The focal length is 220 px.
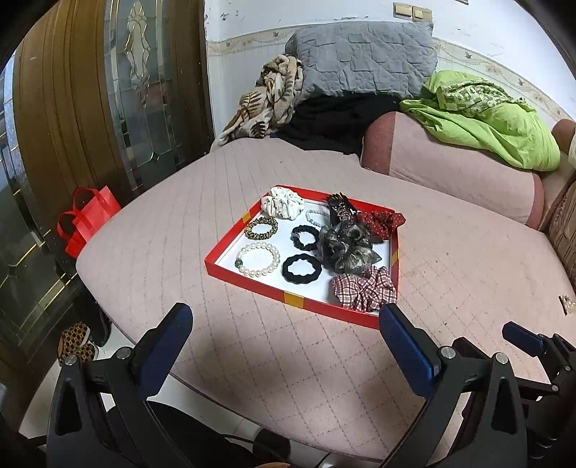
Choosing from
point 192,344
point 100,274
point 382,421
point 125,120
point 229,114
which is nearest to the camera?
point 382,421

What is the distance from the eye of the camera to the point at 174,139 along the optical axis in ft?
3.032

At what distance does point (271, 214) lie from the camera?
15.85 inches

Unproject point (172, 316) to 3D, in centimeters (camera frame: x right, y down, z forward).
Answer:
(-5.2, 3.4, 8.9)

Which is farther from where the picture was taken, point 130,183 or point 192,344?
point 130,183

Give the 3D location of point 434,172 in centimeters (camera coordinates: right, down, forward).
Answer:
(48.2, -22.8, 58.2)

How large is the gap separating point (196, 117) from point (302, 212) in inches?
38.07

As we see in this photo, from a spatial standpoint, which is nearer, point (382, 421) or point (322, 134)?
point (382, 421)

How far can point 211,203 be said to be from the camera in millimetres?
485

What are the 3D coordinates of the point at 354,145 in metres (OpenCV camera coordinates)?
(0.245, -0.349, 0.727)

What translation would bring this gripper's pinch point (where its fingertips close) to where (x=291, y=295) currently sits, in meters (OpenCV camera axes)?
(0.006, 0.030, 0.134)

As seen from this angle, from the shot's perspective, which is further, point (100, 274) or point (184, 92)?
point (184, 92)

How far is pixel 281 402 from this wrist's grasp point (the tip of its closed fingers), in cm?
15.0

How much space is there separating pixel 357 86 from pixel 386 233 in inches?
25.31

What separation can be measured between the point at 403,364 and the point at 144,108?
43.89 inches

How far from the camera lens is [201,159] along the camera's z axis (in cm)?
72.1

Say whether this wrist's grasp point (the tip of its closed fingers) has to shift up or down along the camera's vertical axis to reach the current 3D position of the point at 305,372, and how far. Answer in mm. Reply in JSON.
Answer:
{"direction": "down", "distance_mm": 110}

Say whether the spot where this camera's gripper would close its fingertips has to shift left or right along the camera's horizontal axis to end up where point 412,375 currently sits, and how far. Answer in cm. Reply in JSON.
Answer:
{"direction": "right", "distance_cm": 5.0}

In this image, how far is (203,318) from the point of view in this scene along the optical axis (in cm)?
26.8

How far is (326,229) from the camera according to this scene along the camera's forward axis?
33.3cm

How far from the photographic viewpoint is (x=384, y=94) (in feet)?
2.074

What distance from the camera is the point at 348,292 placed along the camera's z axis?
0.251 metres

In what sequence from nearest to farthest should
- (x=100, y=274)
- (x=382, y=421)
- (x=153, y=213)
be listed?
1. (x=382, y=421)
2. (x=100, y=274)
3. (x=153, y=213)

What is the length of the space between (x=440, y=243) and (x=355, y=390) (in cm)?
34.8

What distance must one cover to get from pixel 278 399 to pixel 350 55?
38.15 inches

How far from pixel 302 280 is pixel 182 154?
1034 mm

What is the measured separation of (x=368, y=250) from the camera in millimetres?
312
